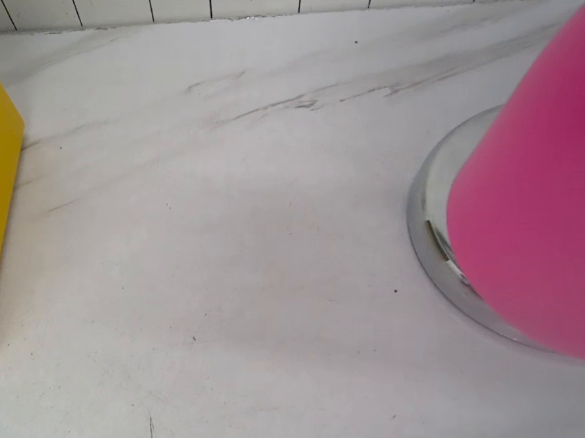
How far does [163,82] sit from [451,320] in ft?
0.893

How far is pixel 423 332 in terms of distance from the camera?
0.958 feet

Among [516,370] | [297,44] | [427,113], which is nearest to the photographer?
[516,370]

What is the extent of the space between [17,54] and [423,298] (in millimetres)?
406

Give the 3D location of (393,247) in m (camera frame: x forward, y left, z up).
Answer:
(0.318, -0.059, -0.018)

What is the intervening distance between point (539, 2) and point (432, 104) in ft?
0.390

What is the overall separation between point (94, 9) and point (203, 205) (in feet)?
0.751

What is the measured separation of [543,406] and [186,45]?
1.141 feet

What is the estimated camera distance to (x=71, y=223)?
0.309 m

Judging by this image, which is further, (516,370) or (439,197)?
(439,197)

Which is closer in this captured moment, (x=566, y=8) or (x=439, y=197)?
(x=439, y=197)

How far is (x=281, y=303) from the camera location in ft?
0.962

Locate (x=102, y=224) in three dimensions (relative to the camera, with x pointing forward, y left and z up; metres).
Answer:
(0.311, 0.140, -0.002)

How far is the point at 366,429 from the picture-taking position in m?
0.262

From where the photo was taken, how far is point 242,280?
0.979 feet

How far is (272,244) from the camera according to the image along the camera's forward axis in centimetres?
31.3

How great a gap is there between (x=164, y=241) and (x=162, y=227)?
0.036 ft

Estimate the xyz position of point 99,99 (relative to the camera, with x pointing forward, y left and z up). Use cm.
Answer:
(37.0, 16.7, 10.0)

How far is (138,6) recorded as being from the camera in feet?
1.334

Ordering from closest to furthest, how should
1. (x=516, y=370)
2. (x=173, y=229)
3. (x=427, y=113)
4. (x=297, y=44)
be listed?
(x=516, y=370) → (x=173, y=229) → (x=427, y=113) → (x=297, y=44)

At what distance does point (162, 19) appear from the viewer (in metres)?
0.418

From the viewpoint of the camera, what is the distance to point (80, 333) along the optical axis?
0.270 meters

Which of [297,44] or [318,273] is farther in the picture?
[297,44]
